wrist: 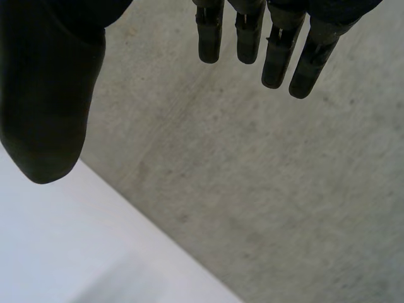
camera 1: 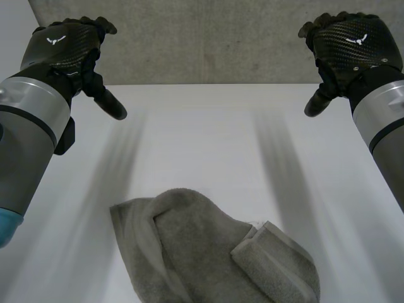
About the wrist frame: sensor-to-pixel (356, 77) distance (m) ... 0.618
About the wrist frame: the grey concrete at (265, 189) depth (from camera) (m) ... 0.663
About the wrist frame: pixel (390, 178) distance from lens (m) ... 0.602
